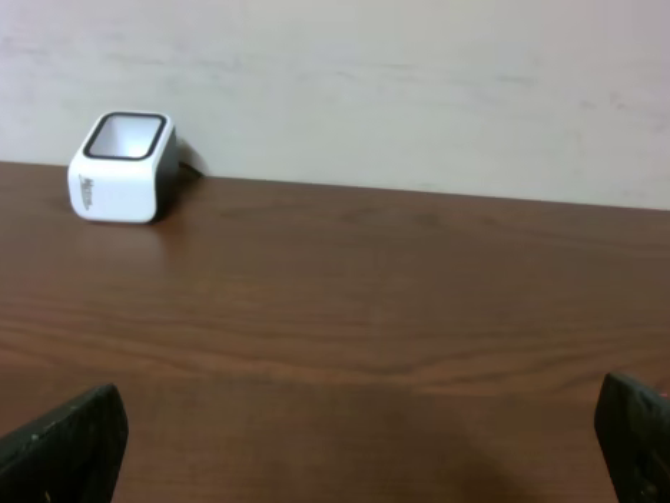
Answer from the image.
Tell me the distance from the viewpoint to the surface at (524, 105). Estimated at 54.8 centimeters.
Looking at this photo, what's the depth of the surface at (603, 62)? It's about 51.9 centimeters away.
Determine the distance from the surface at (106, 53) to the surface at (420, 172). My estimate is 40.1 centimeters.
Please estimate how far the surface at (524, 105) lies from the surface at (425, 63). It comes to 13.0 centimeters.
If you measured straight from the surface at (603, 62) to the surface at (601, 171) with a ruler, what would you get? Somewhere around 13.4 centimeters.
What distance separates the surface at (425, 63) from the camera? It's 53.3 centimeters away.
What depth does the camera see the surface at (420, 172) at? 59.9 centimeters from the camera.
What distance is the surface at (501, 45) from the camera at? Close to 51.8 centimeters.
